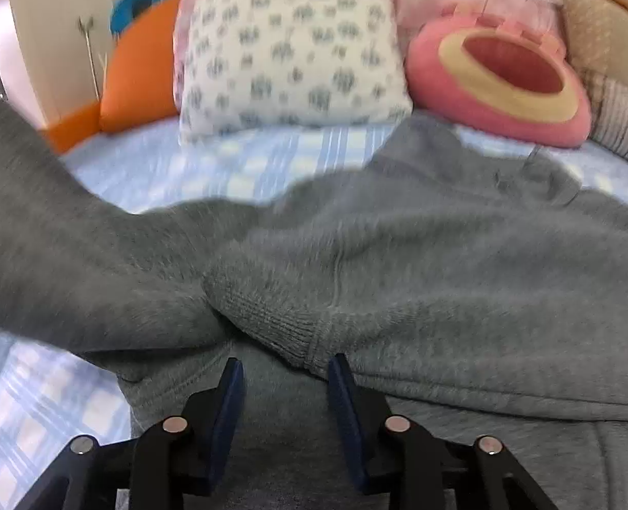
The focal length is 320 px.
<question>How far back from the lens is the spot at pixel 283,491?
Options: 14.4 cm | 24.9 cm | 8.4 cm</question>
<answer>8.4 cm</answer>
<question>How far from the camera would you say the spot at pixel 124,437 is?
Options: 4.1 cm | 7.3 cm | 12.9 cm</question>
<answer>12.9 cm</answer>
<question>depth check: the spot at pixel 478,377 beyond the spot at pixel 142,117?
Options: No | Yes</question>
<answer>No</answer>
